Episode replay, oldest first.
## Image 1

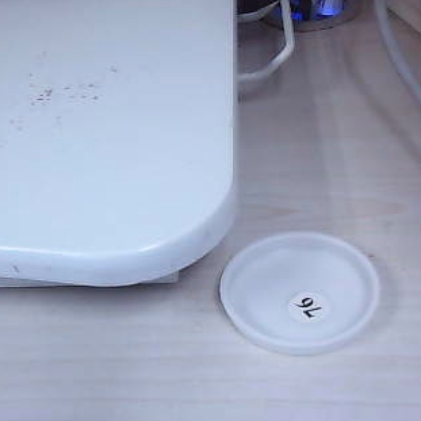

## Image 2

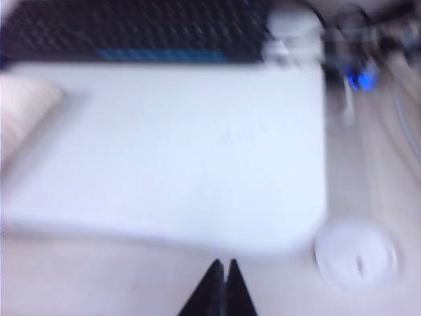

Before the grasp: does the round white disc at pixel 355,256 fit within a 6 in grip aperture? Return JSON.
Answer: {"value": true}
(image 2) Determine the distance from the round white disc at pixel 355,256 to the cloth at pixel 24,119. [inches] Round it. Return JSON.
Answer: {"value_in": 14}
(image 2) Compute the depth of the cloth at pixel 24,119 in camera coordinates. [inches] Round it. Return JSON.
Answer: {"value_in": 16}
